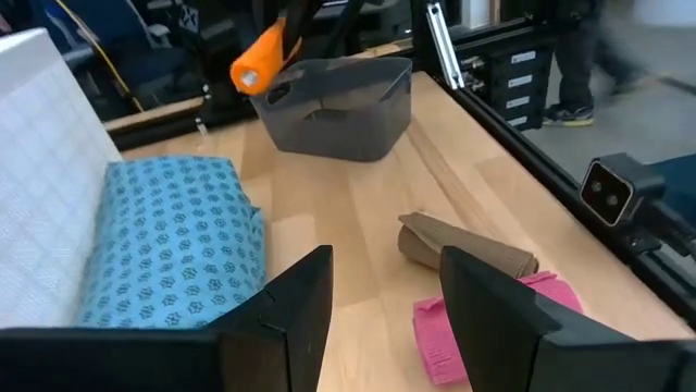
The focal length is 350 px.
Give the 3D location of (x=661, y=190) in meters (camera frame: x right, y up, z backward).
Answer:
(0.272, 0.009, -0.305)

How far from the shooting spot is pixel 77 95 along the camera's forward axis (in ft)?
1.38

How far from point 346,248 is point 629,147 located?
76.82 inches

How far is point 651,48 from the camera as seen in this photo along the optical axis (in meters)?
2.50

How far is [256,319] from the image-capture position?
0.06 meters

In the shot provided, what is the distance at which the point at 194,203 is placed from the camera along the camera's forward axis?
0.37 m

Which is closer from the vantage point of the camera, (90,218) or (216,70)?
(90,218)

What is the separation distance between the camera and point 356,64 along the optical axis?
60.4cm

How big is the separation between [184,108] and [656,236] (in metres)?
0.90

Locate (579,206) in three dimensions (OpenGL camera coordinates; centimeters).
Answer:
(25.2, -0.6, -38.6)

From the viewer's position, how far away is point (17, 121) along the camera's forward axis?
0.31 meters

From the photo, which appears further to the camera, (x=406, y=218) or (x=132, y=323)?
(x=406, y=218)

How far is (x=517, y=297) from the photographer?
7.1 centimetres

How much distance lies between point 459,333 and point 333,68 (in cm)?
58.5

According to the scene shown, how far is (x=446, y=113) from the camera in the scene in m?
0.66

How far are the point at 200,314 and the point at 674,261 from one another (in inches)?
16.24

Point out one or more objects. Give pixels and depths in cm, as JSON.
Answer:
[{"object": "table", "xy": [337, 201], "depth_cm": 48.7}, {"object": "grey tray", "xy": [333, 103], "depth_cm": 55.0}]
